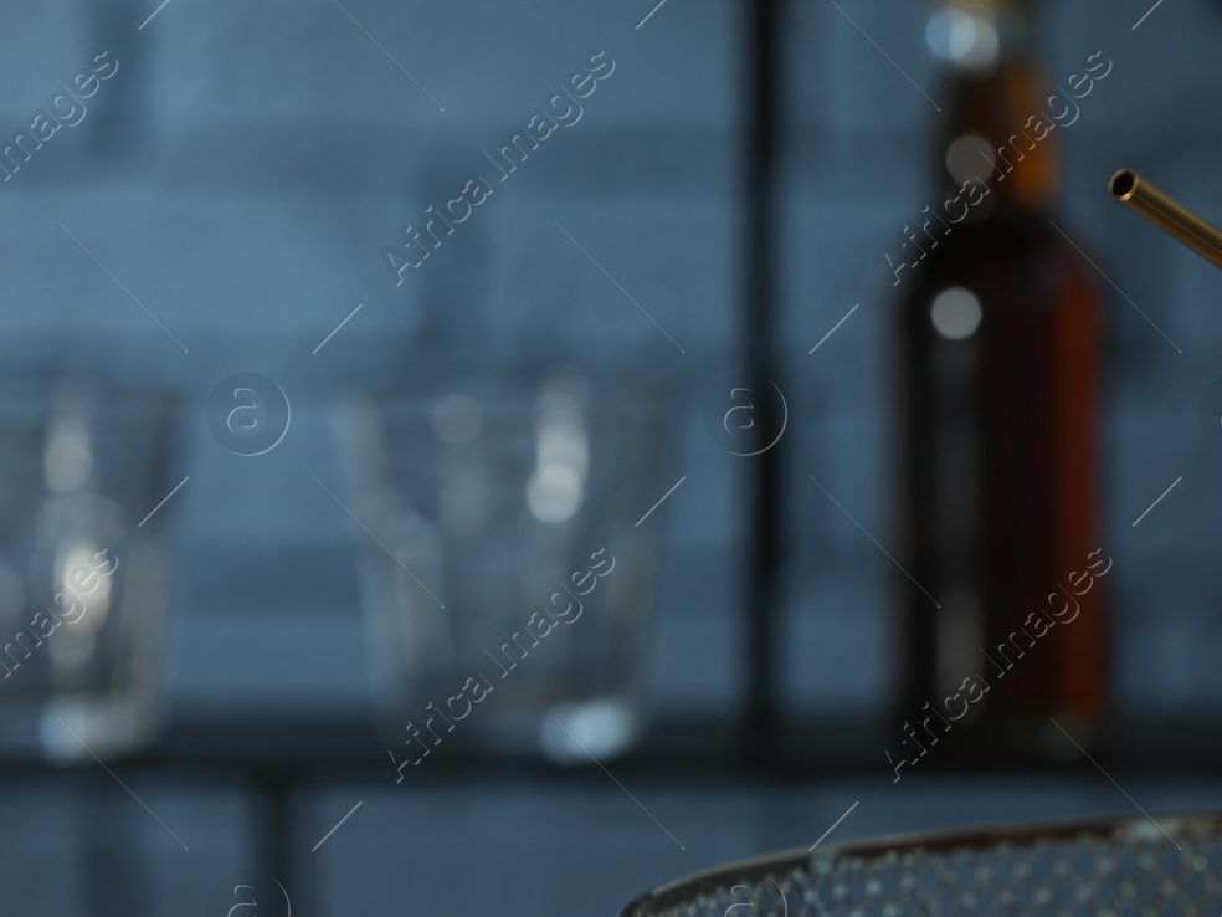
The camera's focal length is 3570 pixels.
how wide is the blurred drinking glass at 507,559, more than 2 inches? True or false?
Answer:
true
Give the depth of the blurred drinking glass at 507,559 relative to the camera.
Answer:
108.7 centimeters
